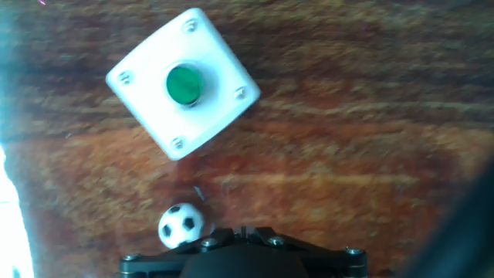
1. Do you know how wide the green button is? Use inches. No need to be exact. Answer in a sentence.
I'd estimate 1 in.
